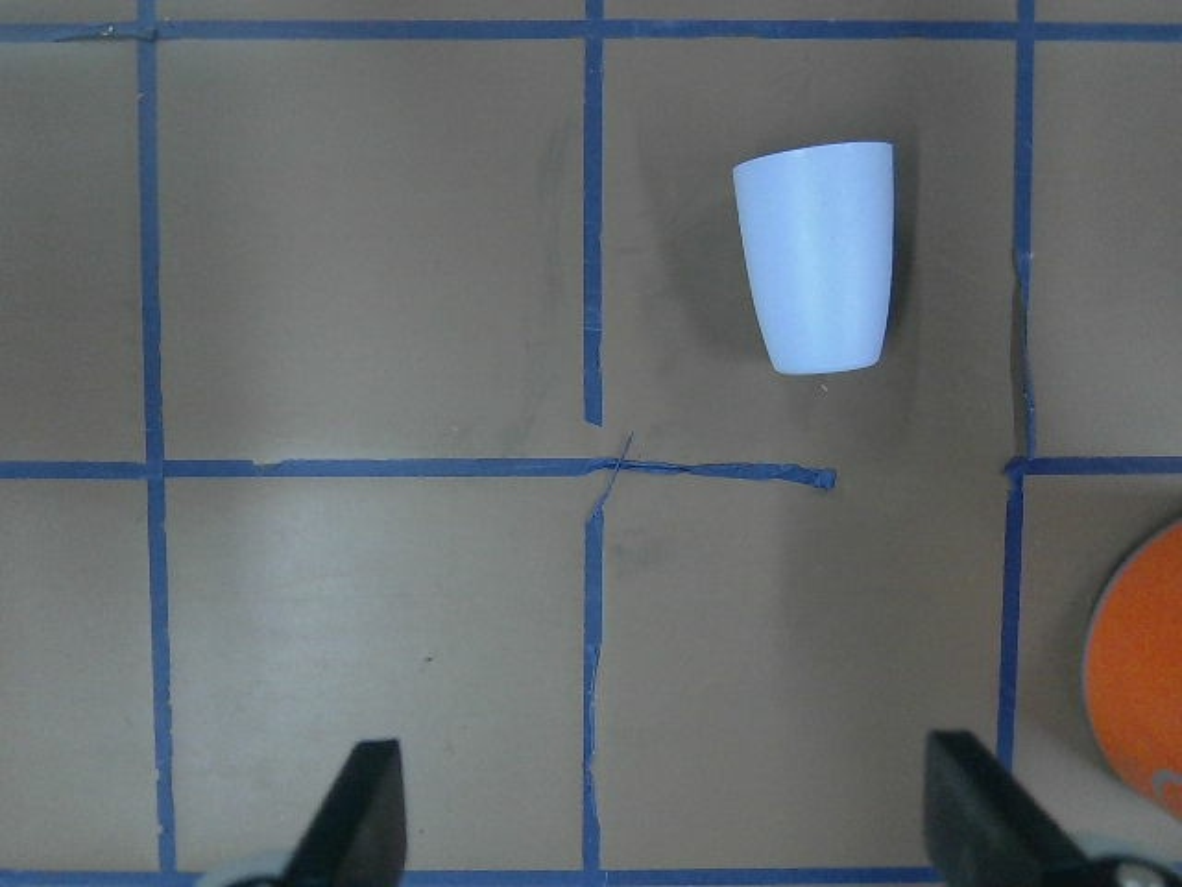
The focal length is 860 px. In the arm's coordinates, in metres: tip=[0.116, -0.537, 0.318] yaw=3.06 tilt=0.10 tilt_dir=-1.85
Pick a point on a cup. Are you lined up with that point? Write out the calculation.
Cup: pixel (815, 204)
Going straight down, the gripper lands at: (610, 546)
Offset right in the image ≈ 0.100 m
Offset up in the image ≈ 0.169 m
Image right, in the arm's axes = (cos(yaw), sin(yaw)) = (cos(3.06), sin(3.06)) = (-0.997, 0.082)
Image up, in the arm's axes = (-sin(yaw), cos(yaw)) = (-0.082, -0.997)
Move = offset right * image right + offset up * image up = 0.100 * (-0.997, 0.082) + 0.169 * (-0.082, -0.997) = (-0.114, -0.160) m
New position = tip + move = (0.116, -0.537) + (-0.114, -0.160) = (0.002, -0.697) m
Distance to move = sqrt((-0.114)^2 + (-0.160)^2) = 0.196 m
Lined up (within 0.02 m)? 0.196 >= 0.02, so no
